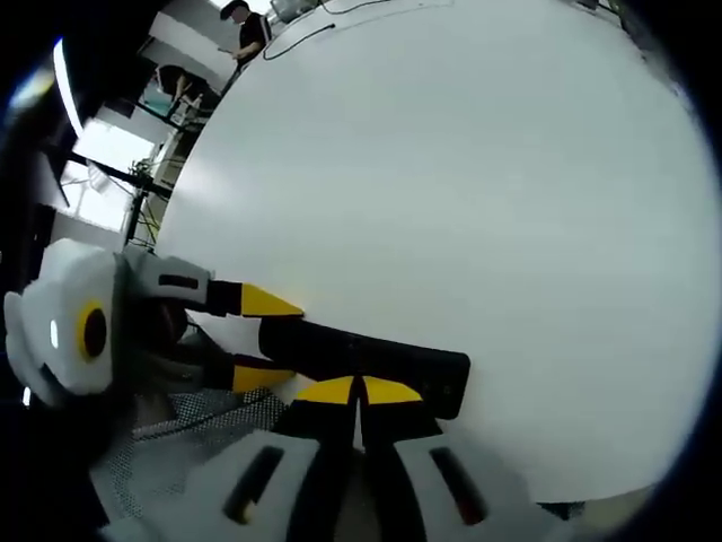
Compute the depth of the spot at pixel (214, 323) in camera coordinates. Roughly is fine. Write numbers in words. twenty-three centimetres
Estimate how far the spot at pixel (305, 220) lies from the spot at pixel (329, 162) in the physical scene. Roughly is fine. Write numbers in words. six centimetres
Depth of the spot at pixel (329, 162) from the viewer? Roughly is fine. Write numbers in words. nineteen centimetres
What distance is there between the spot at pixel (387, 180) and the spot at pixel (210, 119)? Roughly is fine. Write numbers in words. seventy-seven centimetres
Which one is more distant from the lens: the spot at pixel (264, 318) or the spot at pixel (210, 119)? the spot at pixel (210, 119)
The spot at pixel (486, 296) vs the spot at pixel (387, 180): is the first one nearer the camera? yes
